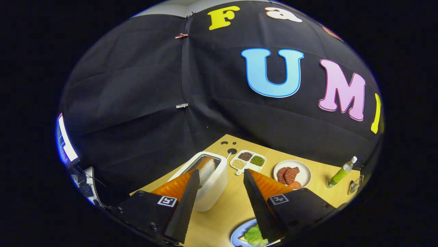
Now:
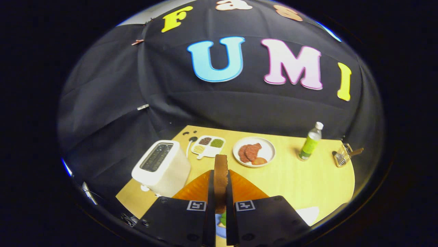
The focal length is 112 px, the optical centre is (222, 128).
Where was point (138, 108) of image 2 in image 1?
[177, 106]
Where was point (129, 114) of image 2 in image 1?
[166, 110]
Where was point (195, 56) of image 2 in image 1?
[250, 64]
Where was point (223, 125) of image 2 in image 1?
[264, 141]
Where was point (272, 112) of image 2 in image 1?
[315, 136]
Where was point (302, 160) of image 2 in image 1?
[328, 187]
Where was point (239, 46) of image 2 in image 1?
[298, 62]
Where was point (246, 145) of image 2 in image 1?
[286, 168]
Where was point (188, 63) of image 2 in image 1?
[241, 70]
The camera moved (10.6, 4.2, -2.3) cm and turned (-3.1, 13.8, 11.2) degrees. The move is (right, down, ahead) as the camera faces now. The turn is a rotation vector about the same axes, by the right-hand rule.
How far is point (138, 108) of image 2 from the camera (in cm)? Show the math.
In image 1: (177, 106)
Lens distortion: too large to triangulate
Depth ≈ 70.7 cm
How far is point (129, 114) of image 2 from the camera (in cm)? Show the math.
In image 1: (166, 110)
Lens distortion: too large to triangulate
Depth ≈ 64.0 cm
